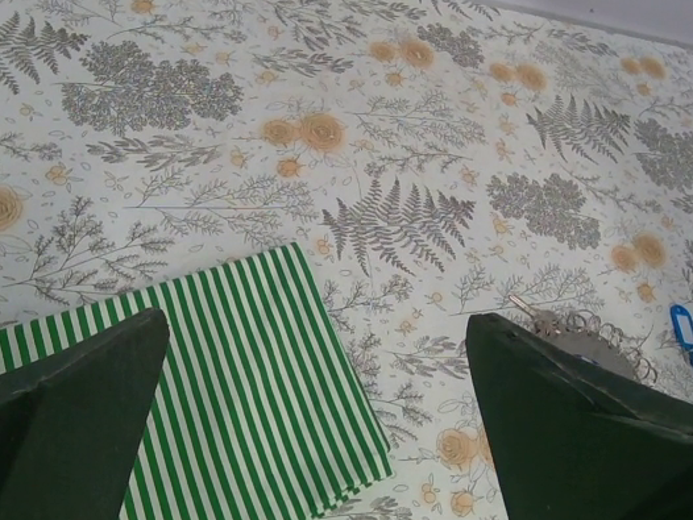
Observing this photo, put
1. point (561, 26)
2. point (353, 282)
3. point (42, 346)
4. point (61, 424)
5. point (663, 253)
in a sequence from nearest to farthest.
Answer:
point (61, 424) → point (42, 346) → point (353, 282) → point (663, 253) → point (561, 26)

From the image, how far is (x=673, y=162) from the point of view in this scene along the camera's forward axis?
62.4 cm

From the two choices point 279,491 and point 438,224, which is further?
point 438,224

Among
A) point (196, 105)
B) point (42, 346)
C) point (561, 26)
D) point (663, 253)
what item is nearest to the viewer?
point (42, 346)

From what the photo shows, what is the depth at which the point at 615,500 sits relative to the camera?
0.256 ft

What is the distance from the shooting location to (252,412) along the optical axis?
35.2 cm

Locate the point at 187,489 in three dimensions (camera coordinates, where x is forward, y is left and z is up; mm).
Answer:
(319, 101, -145)

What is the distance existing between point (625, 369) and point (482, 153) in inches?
9.69

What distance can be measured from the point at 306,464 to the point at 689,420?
0.30m

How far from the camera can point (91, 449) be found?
100 millimetres

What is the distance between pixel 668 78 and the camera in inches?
27.58

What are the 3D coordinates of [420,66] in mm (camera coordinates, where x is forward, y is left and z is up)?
(565, -81, 213)

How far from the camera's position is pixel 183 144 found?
1.430ft

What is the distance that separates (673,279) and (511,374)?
517mm

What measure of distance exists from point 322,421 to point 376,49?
39.8cm

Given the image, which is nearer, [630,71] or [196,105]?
[196,105]

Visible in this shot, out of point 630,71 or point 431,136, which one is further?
point 630,71

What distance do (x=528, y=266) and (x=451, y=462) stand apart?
20.2 centimetres

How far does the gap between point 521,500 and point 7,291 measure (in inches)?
14.17

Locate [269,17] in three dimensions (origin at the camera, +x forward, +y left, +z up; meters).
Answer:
(0.529, 0.081, 0.253)

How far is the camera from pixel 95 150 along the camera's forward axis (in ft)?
1.34

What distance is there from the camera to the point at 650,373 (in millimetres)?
480

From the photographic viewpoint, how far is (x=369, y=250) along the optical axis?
44.6 cm
